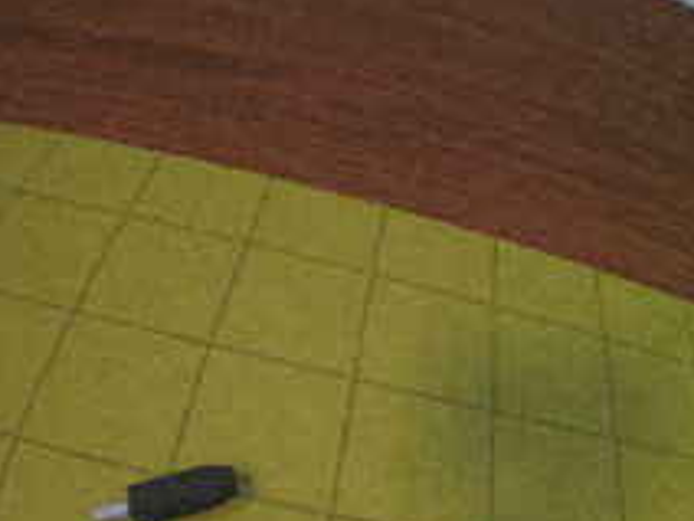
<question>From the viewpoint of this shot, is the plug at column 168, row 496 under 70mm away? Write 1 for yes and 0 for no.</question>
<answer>0</answer>
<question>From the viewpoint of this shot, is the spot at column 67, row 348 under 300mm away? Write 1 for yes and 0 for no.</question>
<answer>1</answer>
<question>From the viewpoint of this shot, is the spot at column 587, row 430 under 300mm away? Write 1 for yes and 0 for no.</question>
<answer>1</answer>
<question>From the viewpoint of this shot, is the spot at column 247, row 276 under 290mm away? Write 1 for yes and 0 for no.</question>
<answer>1</answer>
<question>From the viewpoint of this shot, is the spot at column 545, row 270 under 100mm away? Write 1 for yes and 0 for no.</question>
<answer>0</answer>
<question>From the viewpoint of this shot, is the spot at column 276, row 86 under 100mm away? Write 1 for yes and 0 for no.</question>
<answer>0</answer>
